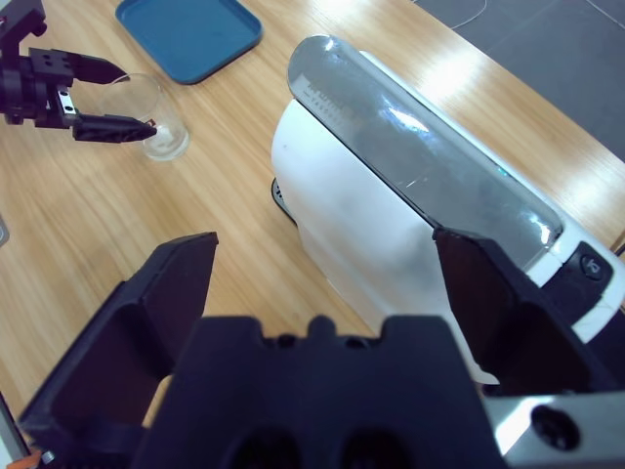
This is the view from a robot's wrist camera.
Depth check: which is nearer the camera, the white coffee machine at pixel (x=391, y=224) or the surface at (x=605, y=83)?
The white coffee machine at pixel (x=391, y=224).

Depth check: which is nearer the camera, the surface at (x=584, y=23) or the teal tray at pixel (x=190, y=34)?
The teal tray at pixel (x=190, y=34).

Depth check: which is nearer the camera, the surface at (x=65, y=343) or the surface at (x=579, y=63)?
The surface at (x=65, y=343).

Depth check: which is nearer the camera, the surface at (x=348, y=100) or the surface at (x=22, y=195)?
The surface at (x=348, y=100).

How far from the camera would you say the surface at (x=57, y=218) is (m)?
About 0.378 metres.

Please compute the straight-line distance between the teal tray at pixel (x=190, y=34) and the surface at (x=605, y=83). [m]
About 1.858 metres.

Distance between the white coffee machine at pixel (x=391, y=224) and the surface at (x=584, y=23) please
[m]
About 2.201 metres.

